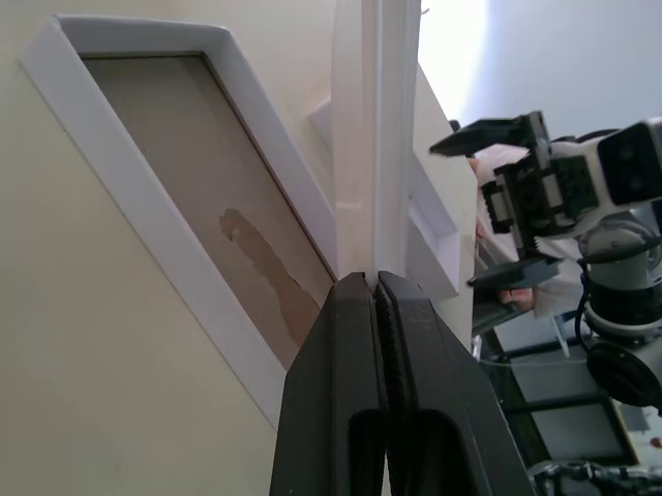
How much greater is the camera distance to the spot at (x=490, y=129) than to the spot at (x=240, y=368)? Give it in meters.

around 0.079 meters

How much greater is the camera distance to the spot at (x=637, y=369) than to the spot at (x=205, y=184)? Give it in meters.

around 0.157 meters

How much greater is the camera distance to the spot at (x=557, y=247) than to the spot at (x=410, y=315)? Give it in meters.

around 0.190 meters

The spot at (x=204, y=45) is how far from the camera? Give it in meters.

around 0.206 meters

